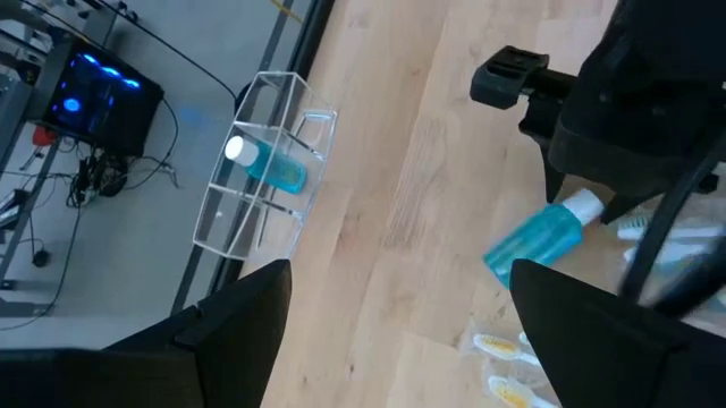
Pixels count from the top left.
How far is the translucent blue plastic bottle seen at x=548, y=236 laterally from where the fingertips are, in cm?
Measured sideways from the fingers, the position of the translucent blue plastic bottle seen at x=548, y=236 is 11.7 cm right.
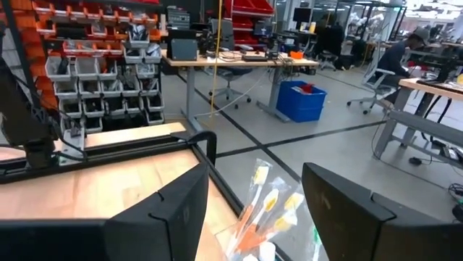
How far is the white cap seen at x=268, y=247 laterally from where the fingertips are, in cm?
Measured sideways from the fingers, the position of the white cap seen at x=268, y=247 is 3.9 cm right.
